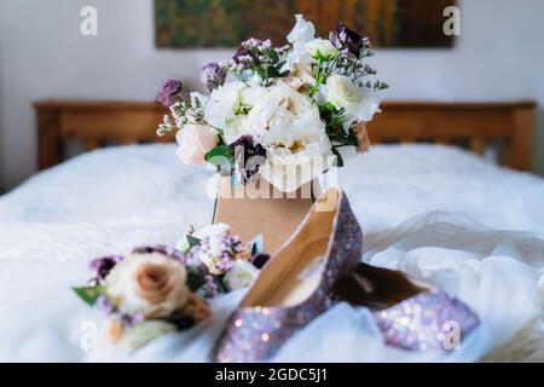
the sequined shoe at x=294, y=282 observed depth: 114.6 centimetres
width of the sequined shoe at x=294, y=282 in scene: 8.4 centimetres
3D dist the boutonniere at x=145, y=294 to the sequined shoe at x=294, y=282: 22.9 centimetres
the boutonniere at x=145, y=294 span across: 12.2 centimetres
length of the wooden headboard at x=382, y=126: 141.5 centimetres
